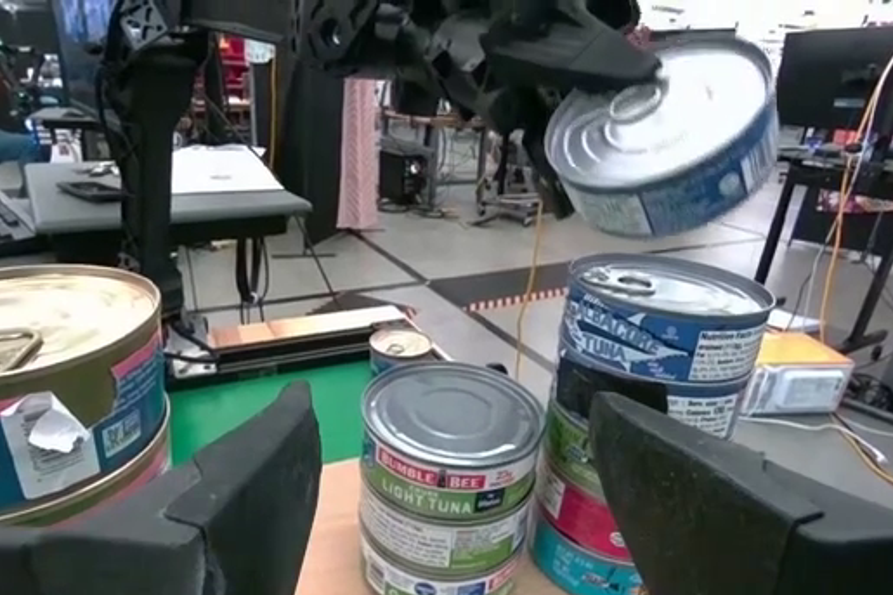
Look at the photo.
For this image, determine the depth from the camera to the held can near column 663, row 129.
About 22.3 centimetres from the camera.
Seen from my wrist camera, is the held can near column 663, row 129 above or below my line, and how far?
Looks like 4.5 centimetres up.
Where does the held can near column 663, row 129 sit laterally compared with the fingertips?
Probably 9.1 centimetres right.
